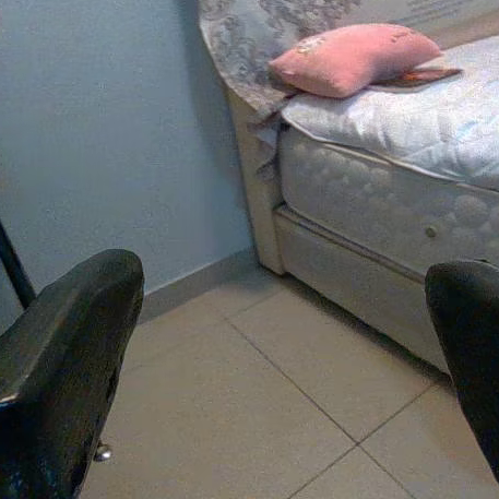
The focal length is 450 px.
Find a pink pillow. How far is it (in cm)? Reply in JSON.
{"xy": [335, 62], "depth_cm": 101.2}
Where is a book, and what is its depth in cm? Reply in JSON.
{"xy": [413, 81], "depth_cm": 103.0}
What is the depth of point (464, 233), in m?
0.78
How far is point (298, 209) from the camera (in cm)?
122.2
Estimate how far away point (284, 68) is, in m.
1.11
